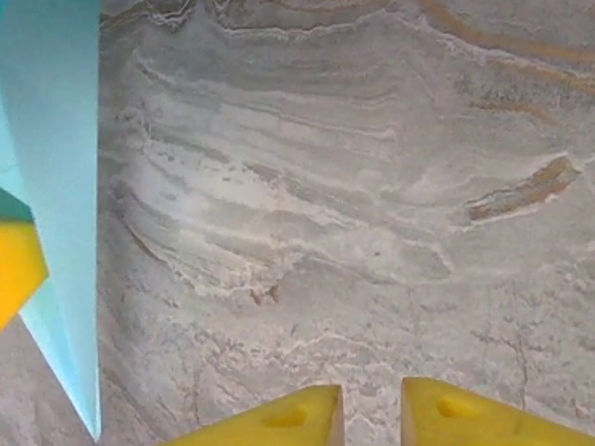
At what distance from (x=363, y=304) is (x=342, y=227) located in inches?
0.75

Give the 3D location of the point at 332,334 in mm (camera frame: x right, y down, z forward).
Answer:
(9, 28, 159)

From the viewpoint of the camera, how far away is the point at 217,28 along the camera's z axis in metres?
0.178

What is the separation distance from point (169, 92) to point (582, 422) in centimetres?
14.7

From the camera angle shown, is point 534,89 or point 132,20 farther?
point 132,20

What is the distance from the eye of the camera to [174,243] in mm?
204

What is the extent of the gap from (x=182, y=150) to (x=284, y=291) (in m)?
0.058

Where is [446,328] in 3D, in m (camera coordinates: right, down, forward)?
(0.032, 0.023, 0.134)

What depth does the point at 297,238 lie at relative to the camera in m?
0.164

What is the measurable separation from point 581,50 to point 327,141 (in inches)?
2.54

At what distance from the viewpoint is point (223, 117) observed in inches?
7.08

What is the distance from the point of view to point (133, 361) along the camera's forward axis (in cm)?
23.0

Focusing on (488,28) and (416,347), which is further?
(416,347)

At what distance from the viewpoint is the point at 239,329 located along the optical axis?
18.5cm

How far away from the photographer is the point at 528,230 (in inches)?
4.63

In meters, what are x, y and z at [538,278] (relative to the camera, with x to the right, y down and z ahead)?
(0.046, 0.011, 0.117)

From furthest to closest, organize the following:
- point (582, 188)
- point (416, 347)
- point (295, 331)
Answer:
1. point (295, 331)
2. point (416, 347)
3. point (582, 188)

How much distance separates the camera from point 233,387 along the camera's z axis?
190 mm

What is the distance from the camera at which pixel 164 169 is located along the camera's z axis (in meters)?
0.204

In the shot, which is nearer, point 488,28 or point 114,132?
point 488,28

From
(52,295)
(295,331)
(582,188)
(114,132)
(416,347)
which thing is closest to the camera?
(582,188)

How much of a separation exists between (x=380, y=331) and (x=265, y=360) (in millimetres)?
44
